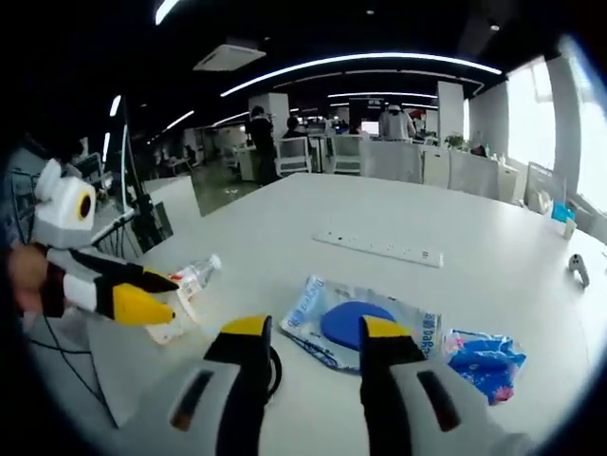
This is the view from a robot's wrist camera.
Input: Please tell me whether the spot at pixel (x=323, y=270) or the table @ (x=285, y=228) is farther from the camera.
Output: The farther one is the table @ (x=285, y=228).
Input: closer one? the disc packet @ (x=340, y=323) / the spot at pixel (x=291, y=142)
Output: The nearer one is the disc packet @ (x=340, y=323).
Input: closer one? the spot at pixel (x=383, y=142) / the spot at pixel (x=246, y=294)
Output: The spot at pixel (x=246, y=294) is closer.
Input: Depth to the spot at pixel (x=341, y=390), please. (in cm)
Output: Its depth is about 17.3 centimeters.
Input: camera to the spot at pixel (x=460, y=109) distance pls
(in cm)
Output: 332.9 centimeters from the camera.
